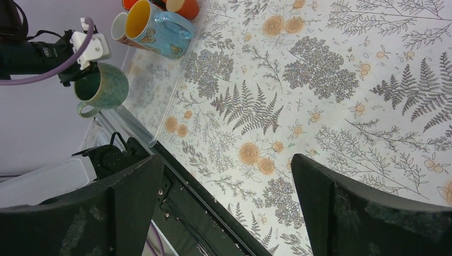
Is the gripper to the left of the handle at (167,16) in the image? no
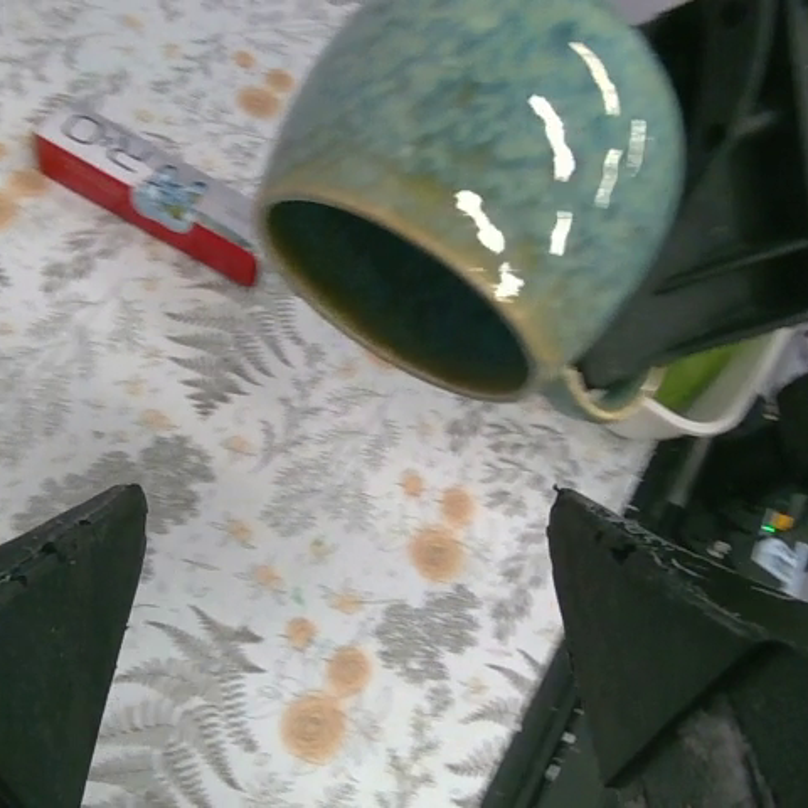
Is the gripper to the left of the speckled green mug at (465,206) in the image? yes
